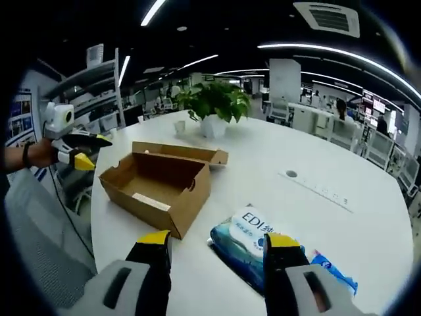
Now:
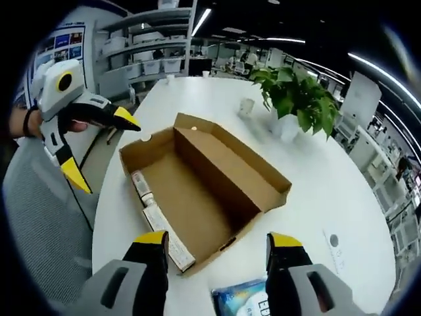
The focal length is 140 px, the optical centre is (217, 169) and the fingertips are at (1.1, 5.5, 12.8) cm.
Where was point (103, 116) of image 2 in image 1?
[89, 140]
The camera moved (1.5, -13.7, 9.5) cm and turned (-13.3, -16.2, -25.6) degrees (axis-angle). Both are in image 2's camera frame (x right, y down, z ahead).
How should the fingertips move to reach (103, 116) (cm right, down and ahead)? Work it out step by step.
In image 1: (89, 140)
Lens distortion: too large to triangulate
Depth by eye ≈ 13.9 cm
Right of the camera ≈ -16.4 cm
Down from the camera ≈ -7.7 cm
Offset = (right, down, depth) − fingertips = (-16.4, -7.7, 13.9) − (1.1, 5.5, 12.8) = (-17.5, -13.2, 1.1) cm
Between the fingers? no
